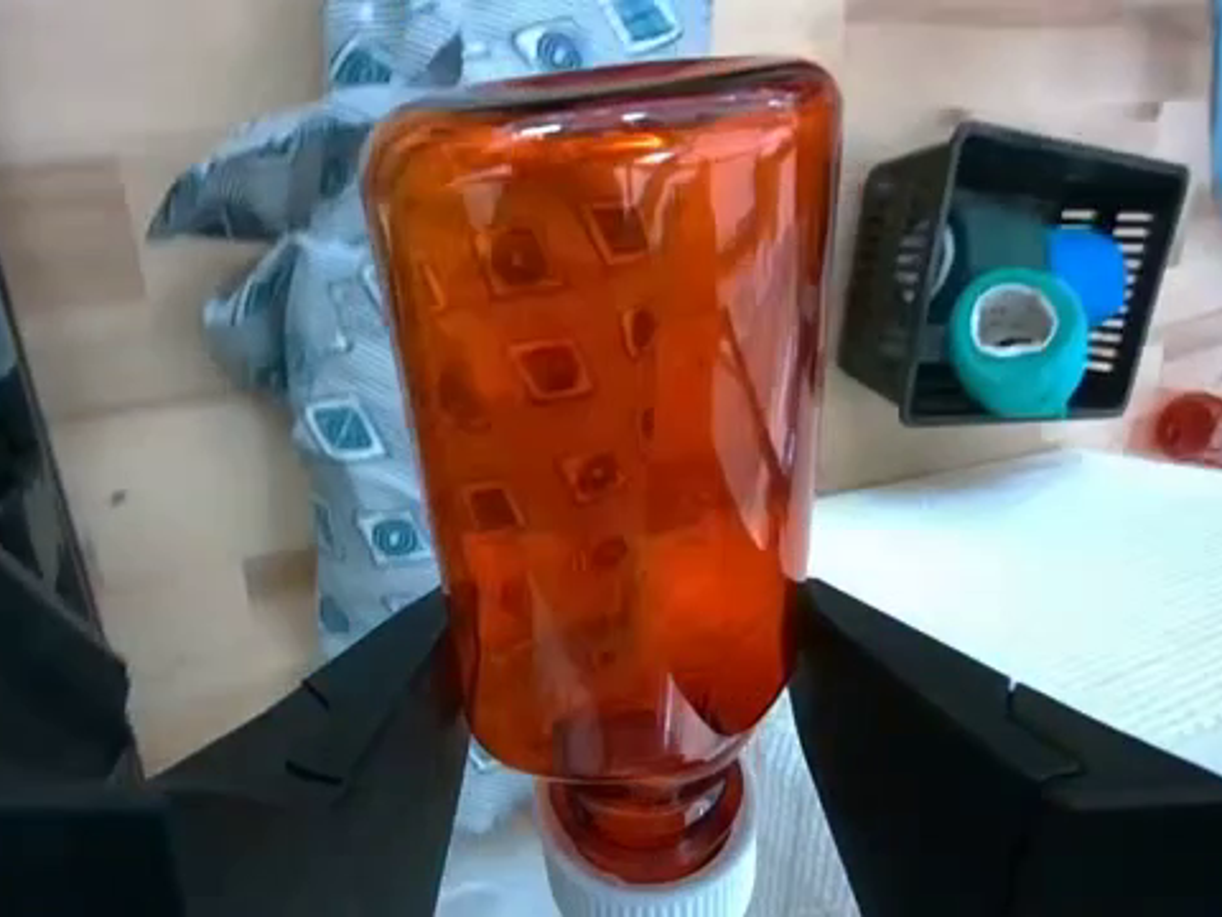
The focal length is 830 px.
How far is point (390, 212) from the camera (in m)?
0.07
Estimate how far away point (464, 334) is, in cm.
7.6
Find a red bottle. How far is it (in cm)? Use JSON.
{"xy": [604, 383], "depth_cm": 7.6}
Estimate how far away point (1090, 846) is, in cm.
5.3
